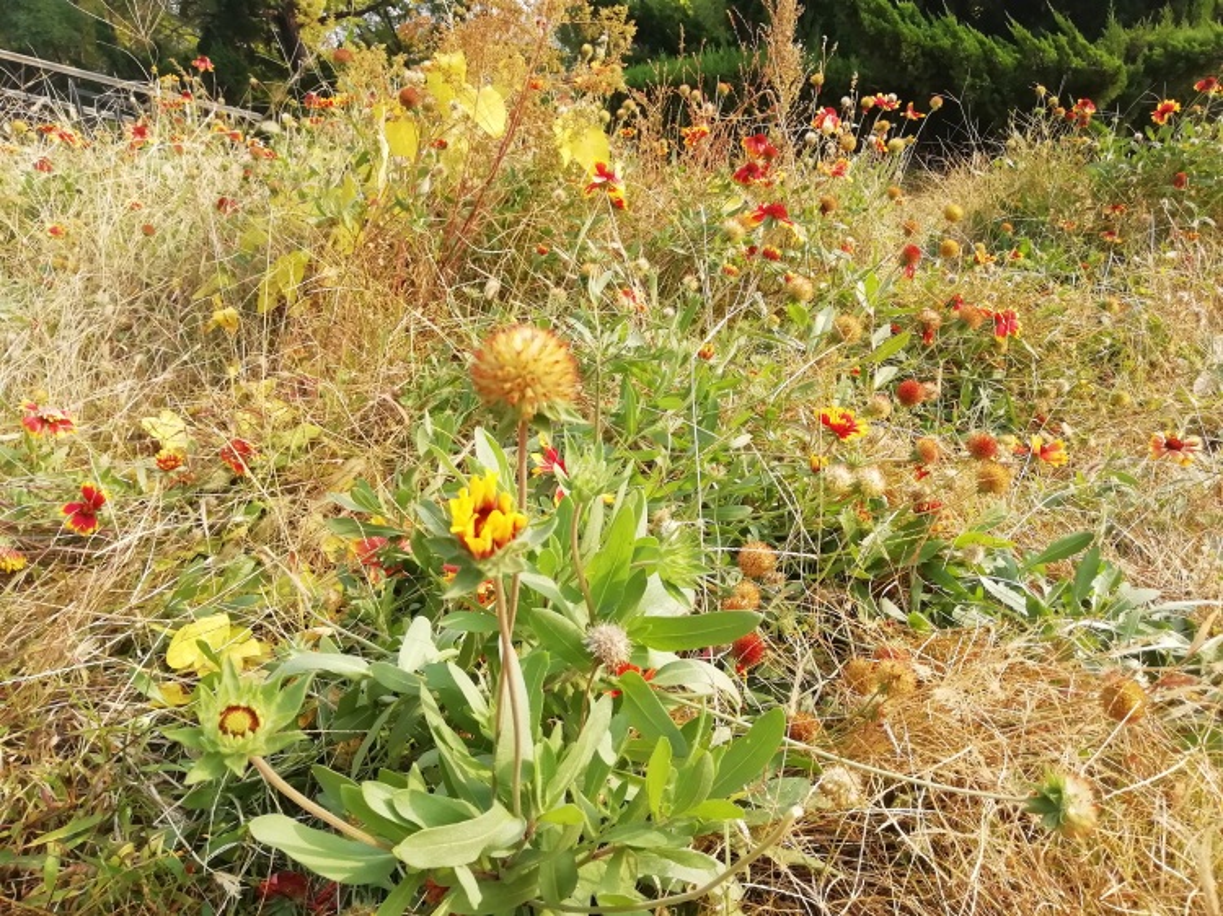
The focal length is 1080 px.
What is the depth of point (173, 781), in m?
0.39
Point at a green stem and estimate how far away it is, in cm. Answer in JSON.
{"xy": [690, 893], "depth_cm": 27.8}
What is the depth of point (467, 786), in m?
0.32
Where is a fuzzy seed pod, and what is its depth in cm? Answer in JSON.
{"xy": [525, 370], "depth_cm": 27.4}
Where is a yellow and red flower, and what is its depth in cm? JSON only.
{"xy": [485, 517], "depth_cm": 26.5}
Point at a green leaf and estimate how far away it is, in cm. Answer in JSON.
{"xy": [325, 851], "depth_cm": 30.1}
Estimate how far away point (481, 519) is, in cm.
26.4
